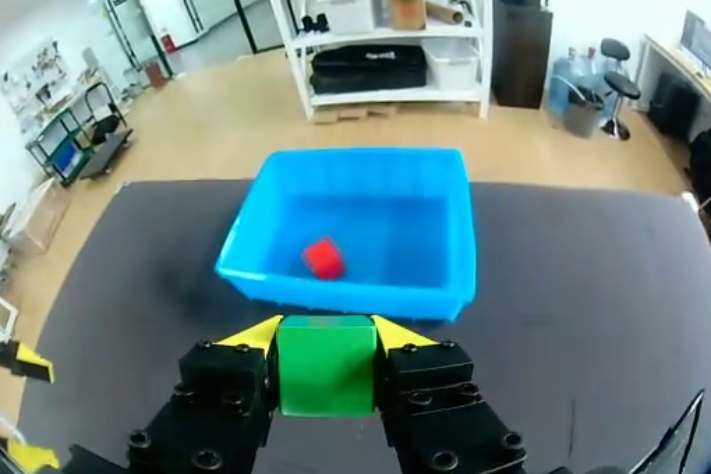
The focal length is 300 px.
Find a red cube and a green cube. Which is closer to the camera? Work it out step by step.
Red cube: pixel (324, 260), depth ≈ 28.8 cm
Green cube: pixel (326, 364), depth ≈ 8.5 cm
Comparison: 8.5 < 28.8
Answer: green cube
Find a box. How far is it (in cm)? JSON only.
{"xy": [428, 292], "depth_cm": 20.8}
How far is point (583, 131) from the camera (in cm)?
129.6
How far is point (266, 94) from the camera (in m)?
2.26
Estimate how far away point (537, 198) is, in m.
0.32
